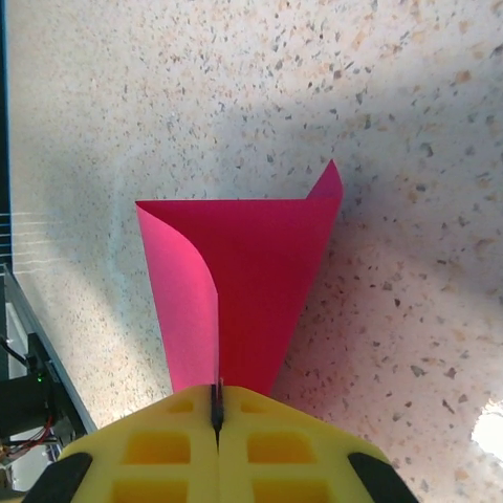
Query: From the wrist cam's point of view, where is the paper seen at column 234, row 264 relative to the gripper's aim, horizontally and vertically? Answer in a sentence.
Result: To line the gripper up with the paper seen at column 234, row 264, it should move 0.5 cm to the right and 1.7 cm up.
Query: Estimate the distance between the camera and the paper seen at column 234, row 264. Answer in a sentence.
Result: The paper seen at column 234, row 264 has a depth from the camera of 11.9 cm.
